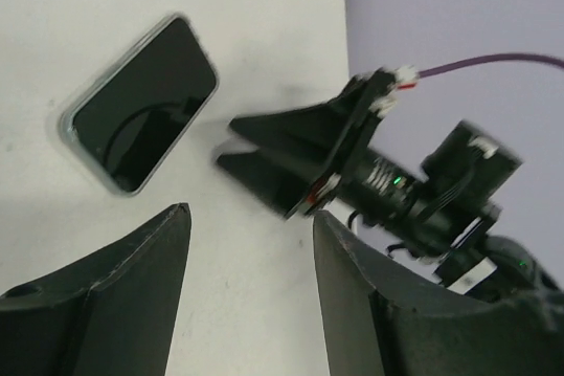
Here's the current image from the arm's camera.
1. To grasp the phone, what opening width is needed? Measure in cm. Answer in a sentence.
To fit around the phone, the fingers should spread 7.5 cm.
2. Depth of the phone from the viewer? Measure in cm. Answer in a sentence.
Seen from the camera, the phone lies at a depth of 30.4 cm.
